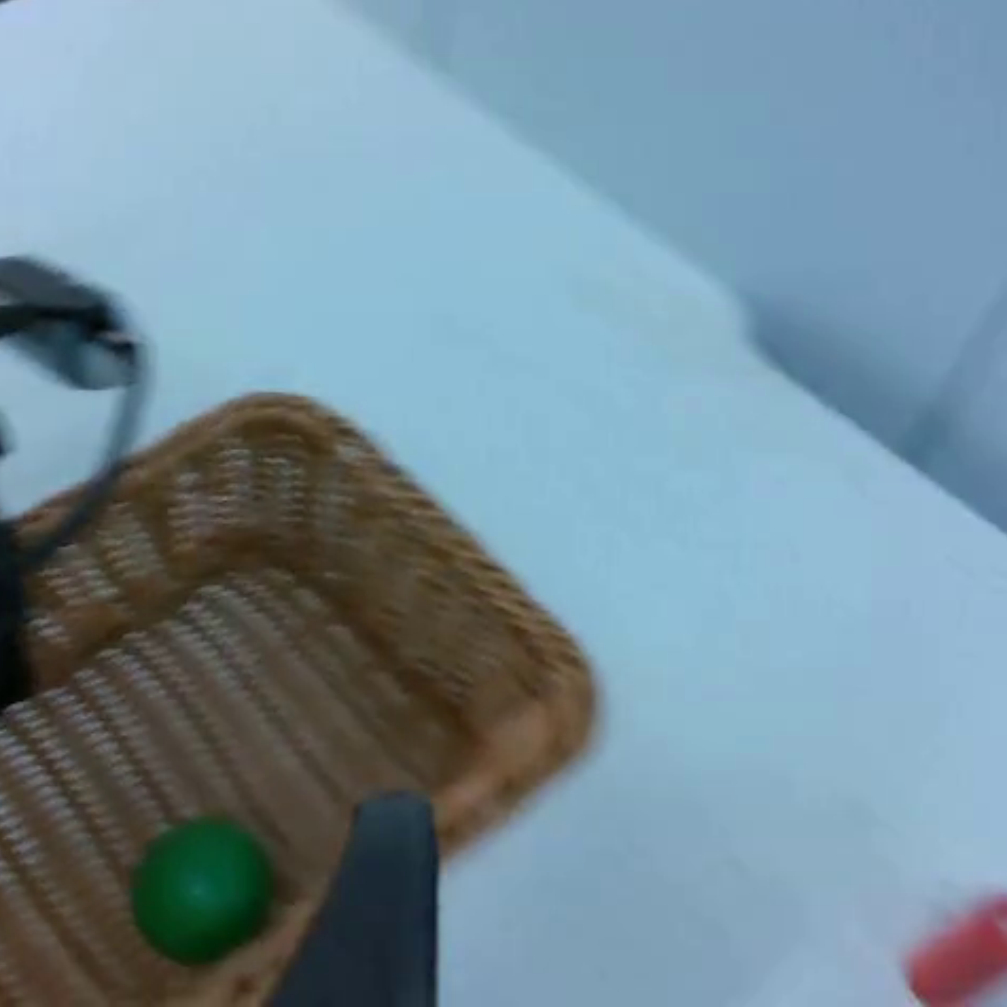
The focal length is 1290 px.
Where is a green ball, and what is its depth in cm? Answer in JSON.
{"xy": [202, 887], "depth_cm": 47.8}
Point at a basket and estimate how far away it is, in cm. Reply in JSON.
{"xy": [514, 634], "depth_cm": 50.5}
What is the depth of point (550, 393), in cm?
72.5
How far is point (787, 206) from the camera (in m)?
0.725
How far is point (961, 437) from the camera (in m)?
0.725
